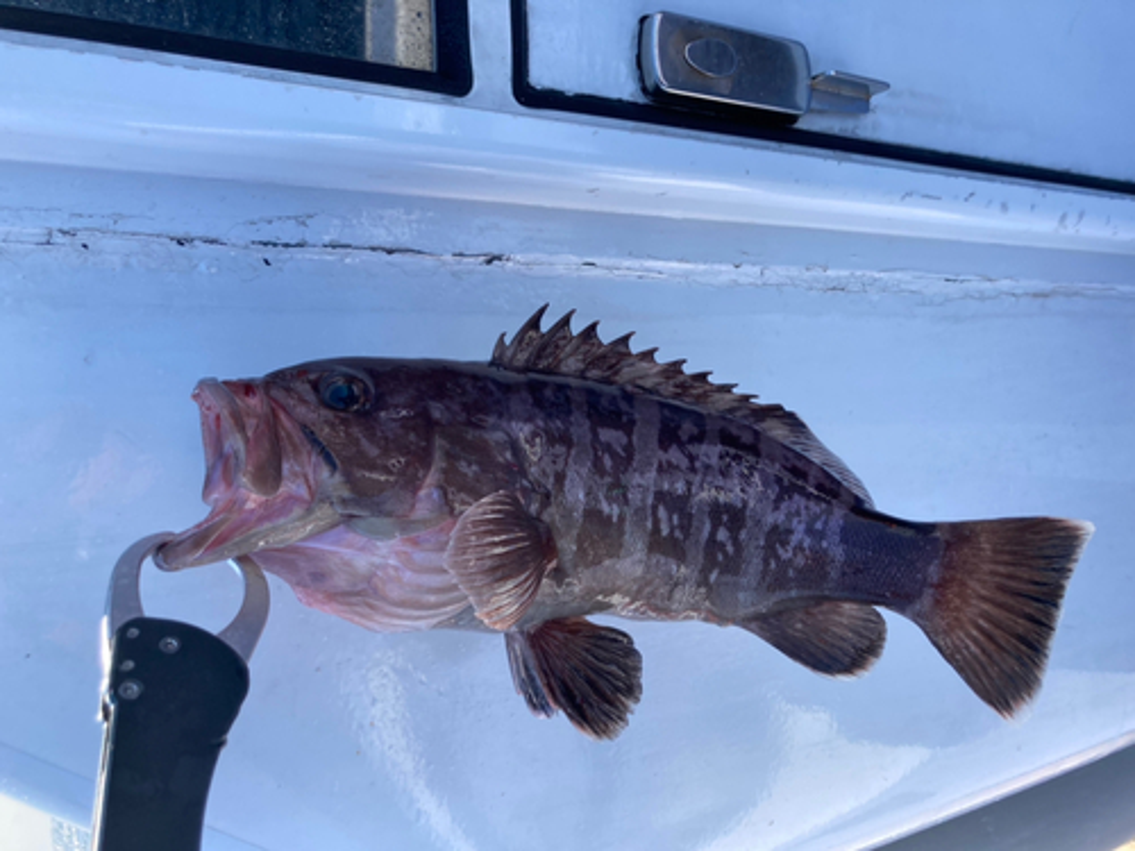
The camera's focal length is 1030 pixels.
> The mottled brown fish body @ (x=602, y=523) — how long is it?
39.0 cm
